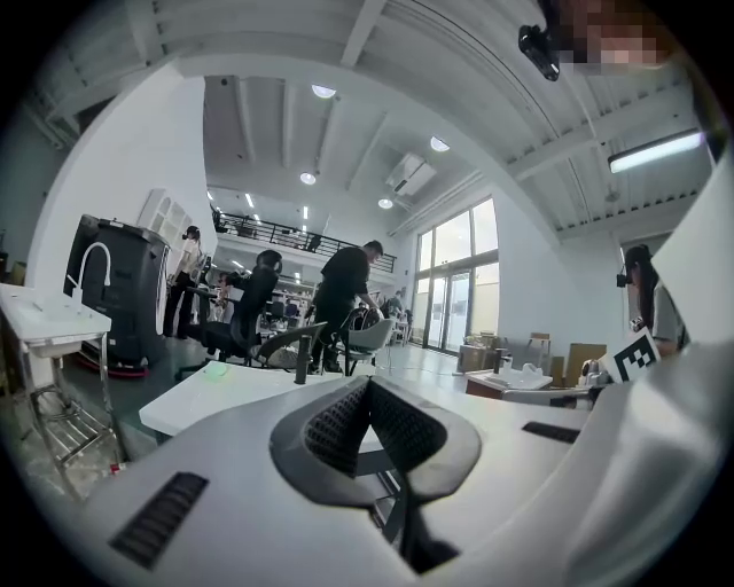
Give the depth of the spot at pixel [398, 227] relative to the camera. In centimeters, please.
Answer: 649.3
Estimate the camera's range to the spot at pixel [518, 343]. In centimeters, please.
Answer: 244.8
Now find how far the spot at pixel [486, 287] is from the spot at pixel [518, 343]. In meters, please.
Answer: 1.617
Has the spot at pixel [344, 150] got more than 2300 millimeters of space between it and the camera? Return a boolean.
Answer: True
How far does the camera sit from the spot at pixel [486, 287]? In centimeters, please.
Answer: 367.6
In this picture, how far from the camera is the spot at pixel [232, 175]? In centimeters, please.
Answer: 459.5
